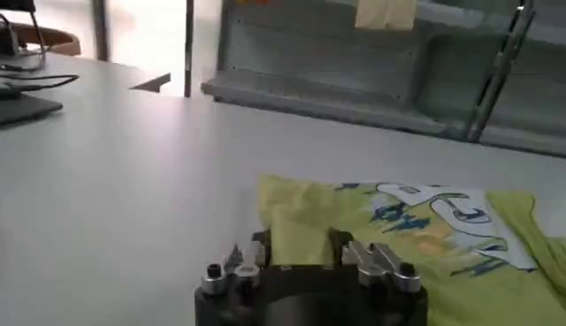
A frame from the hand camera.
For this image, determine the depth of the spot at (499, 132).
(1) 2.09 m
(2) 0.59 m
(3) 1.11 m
(3)

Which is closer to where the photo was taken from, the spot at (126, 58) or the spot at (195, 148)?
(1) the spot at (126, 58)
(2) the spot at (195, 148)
(2)

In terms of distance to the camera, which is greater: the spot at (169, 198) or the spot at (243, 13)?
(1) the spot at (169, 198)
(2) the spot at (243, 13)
(2)

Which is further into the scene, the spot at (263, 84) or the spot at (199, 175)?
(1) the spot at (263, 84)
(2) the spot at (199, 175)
(1)

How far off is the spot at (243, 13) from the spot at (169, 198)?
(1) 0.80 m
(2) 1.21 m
(2)

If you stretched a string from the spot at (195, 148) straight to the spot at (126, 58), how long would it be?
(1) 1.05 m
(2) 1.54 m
(2)

